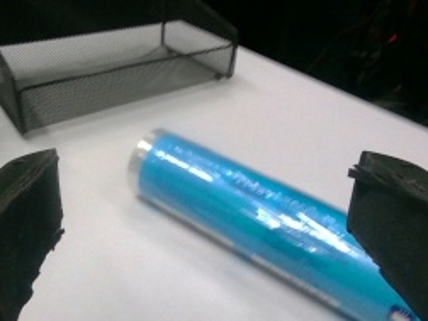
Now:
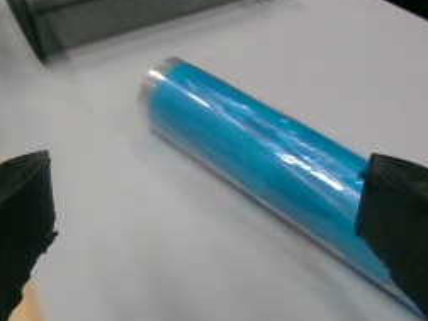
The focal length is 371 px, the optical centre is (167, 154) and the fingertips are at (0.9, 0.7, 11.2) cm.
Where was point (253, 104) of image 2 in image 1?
[241, 168]
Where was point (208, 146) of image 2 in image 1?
[201, 209]
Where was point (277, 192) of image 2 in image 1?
[271, 248]
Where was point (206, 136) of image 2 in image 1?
[199, 199]
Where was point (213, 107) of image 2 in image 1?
[203, 172]
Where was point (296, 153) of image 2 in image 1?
[287, 210]
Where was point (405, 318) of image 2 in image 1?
out of view
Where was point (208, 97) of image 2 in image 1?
[197, 163]
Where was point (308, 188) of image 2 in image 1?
[302, 240]
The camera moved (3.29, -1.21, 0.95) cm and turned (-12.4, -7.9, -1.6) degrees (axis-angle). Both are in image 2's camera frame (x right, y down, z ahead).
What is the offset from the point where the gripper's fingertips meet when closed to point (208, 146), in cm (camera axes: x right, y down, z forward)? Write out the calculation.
Match in image 1: (201, 209)
Lens distortion: small
With the camera's turn undone = (201, 209) rotated by (12.4, 7.9, 1.6) degrees = (253, 130)
Parallax in x = 253 - 208 = 45 px
Pixels from centre = 253 - 167 = 86 px
Depth = (focal length * move right - pixels from centre * move ahead) / parallax = (371 * 3.29 - 86 * 0.95) / 45 = (1220.59 - 81.7) / 45 = 1138.89 / 45 = 25.3 cm
Right of the camera = (x - centre x) * depth / focal length = (208 - 167) * 25.3 / 371 = 2.8 cm
Down from the camera = (y - centre y) * depth / focal length = (146 - 154) * 25.3 / 371 = -0.5 cm
From the fingertips = (right, down, depth) - fingertips = (2.8, -0.5, 25.3) - (0.9, 0.7, 11.2) = (1.9, -1.2, 14.1) cm
Between the fingers? no
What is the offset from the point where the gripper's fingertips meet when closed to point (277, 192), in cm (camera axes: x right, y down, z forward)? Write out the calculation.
Match in image 1: (271, 248)
Lens distortion: small
With the camera's turn undone = (271, 248) rotated by (12.4, 7.9, 1.6) degrees = (323, 172)
Parallax in x = 323 - 277 = 46 px
Pixels from centre = 323 - 167 = 156 px
Depth = (focal length * move right - pixels from centre * move ahead) / parallax = (371 * 3.29 - 156 * 0.95) / 46 = (1220.59 - 148.2) / 46 = 1072.39 / 46 = 23.3 cm
Right of the camera = (x - centre x) * depth / focal length = (277 - 167) * 23.3 / 371 = 6.9 cm
Down from the camera = (y - centre y) * depth / focal length = (192 - 154) * 23.3 / 371 = 2.4 cm
From the fingertips = (right, down, depth) - fingertips = (6.9, 2.4, 23.3) - (0.9, 0.7, 11.2) = (6.0, 1.7, 12.1) cm
Between the fingers? no
